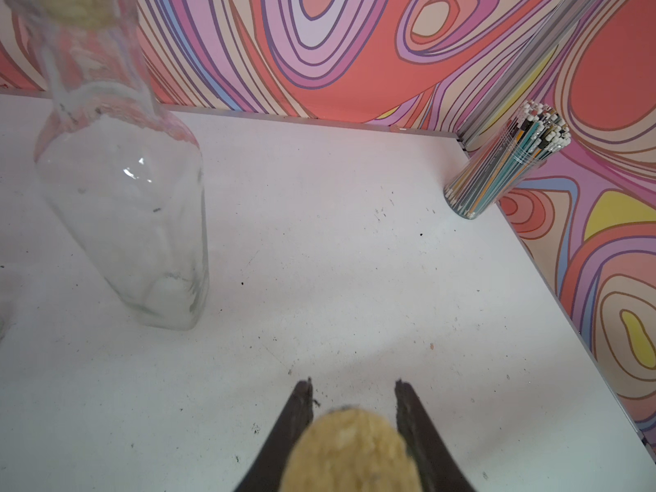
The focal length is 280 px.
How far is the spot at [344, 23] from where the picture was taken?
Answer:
405 millimetres
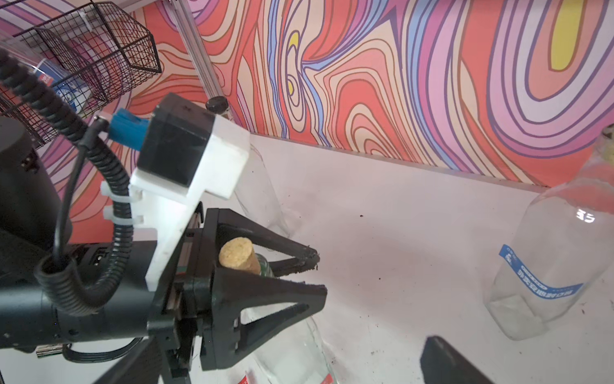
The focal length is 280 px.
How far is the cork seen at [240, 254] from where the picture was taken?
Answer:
175 millimetres
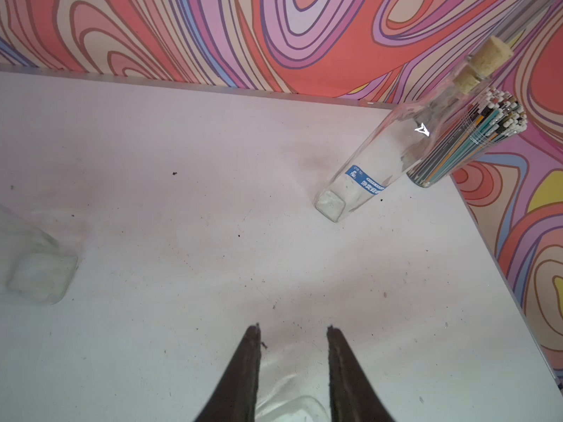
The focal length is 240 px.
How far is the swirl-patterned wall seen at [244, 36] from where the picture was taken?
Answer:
392 millimetres
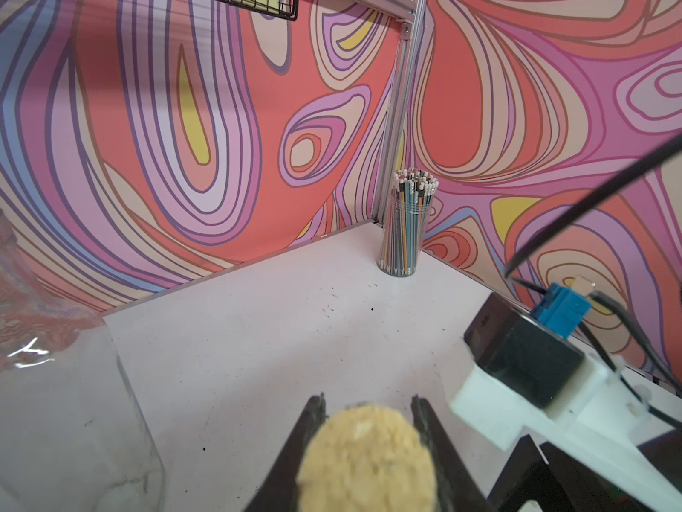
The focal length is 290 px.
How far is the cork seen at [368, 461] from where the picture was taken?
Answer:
68 millimetres
